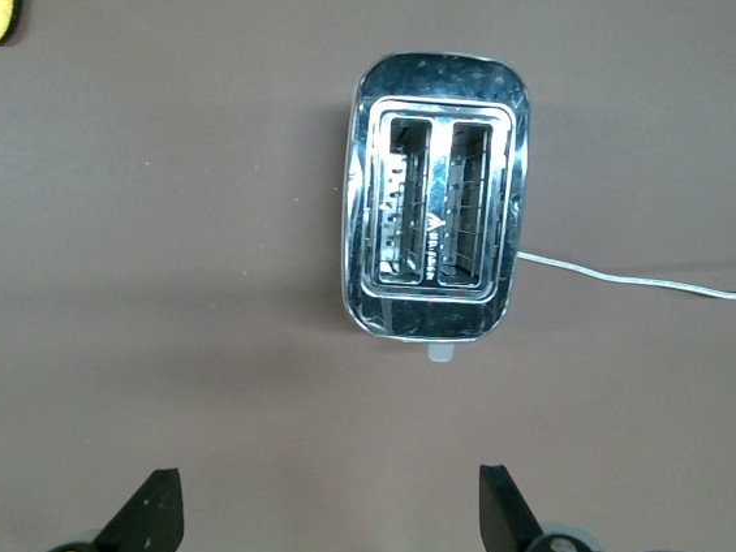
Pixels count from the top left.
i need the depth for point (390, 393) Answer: 64.1 cm or so.
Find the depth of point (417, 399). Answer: The depth is 64.3 cm.
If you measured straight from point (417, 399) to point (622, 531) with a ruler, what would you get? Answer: Around 34.4 cm.
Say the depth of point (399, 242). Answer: I'd estimate 52.3 cm.
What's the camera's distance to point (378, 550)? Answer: 66.9 cm, roughly.
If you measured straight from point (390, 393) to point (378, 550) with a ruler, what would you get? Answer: approx 22.4 cm
